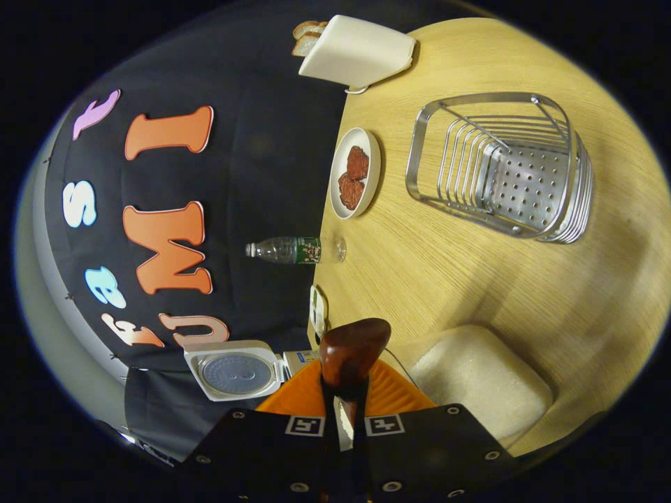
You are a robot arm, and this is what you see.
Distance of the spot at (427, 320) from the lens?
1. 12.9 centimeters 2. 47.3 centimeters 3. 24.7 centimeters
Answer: 3
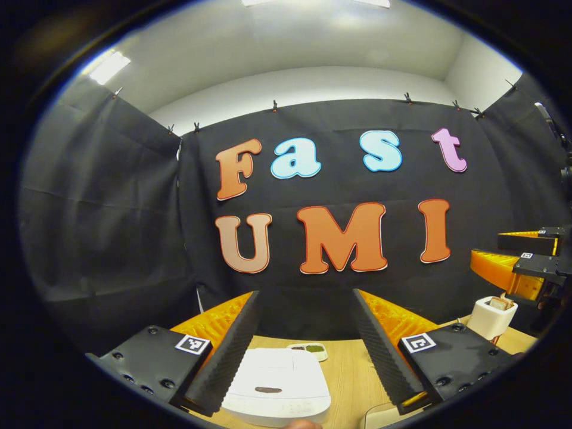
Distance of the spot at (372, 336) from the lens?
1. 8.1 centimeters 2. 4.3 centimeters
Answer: 1
